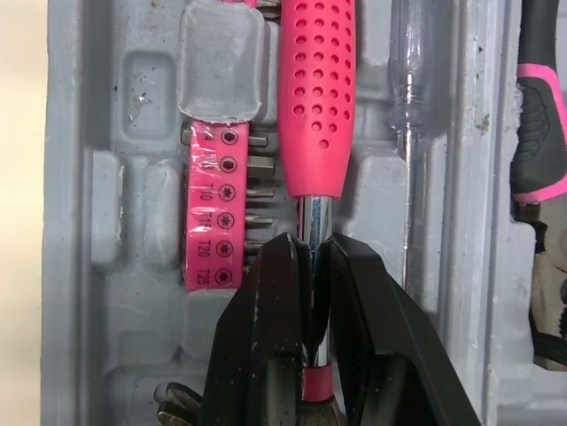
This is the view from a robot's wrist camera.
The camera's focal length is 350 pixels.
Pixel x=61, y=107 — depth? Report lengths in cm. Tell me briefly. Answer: Along the camera's viewing axis, pixel x=61, y=107 is 8.3 cm out.
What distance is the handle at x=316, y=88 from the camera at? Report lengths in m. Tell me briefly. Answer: Along the camera's viewing axis, the handle at x=316, y=88 is 0.093 m out.
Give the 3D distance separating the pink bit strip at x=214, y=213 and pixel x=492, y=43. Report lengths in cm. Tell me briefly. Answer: Straight-line distance, the pink bit strip at x=214, y=213 to pixel x=492, y=43: 9.7 cm.
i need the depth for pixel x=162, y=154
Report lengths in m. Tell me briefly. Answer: From the viewpoint of this photo, pixel x=162, y=154 is 0.099 m away.
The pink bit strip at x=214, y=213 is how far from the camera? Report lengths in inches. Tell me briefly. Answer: The camera sees the pink bit strip at x=214, y=213 at a depth of 3.7 in.
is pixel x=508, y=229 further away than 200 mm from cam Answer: No.
